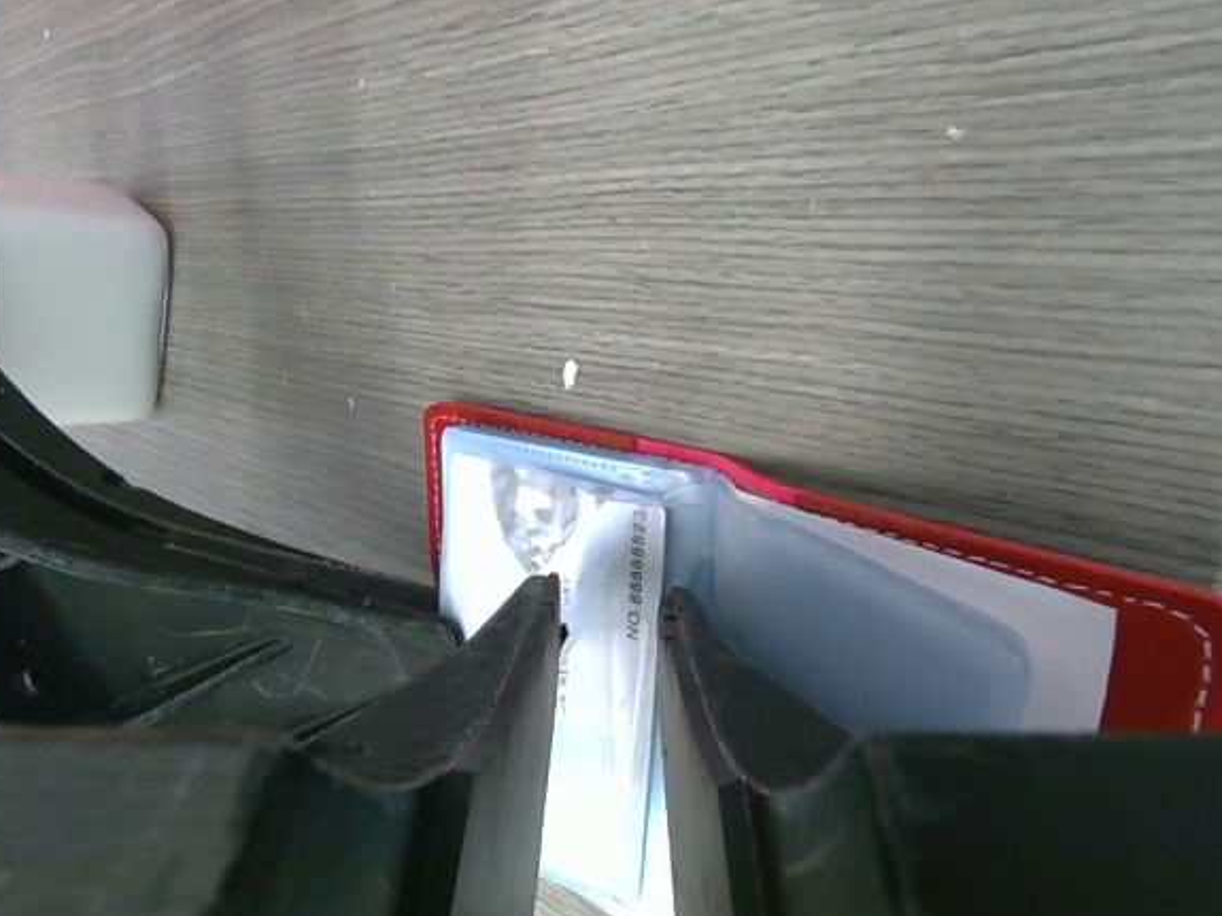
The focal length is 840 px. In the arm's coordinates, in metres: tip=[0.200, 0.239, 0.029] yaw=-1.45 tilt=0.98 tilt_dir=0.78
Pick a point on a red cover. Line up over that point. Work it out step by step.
Red cover: pixel (1191, 647)
Going straight down, the gripper lands at: (617, 599)
Error right in the picture ≈ 0.086 m
Error up in the picture ≈ 0.009 m (measured parallel to the ground, though from here the point appears below the landing spot)
Picture right, in the arm's axes = (cos(yaw), sin(yaw)) = (cos(-1.45), sin(-1.45)) = (0.121, -0.993)
Picture up, in the arm's axes = (-sin(yaw), cos(yaw)) = (0.993, 0.121)
Move = error right × picture right + error up × picture up = 0.086 × (0.121, -0.993) + 0.009 × (0.993, 0.121) = (0.019, -0.084) m
Target = tip + move = (0.200, 0.239) + (0.019, -0.084) = (0.219, 0.155) m
Length of the move = √(0.019² + (-0.084)²) = 0.086 m
Lined up already (within 0.02 m)? 0.086 ≥ 0.02, so no
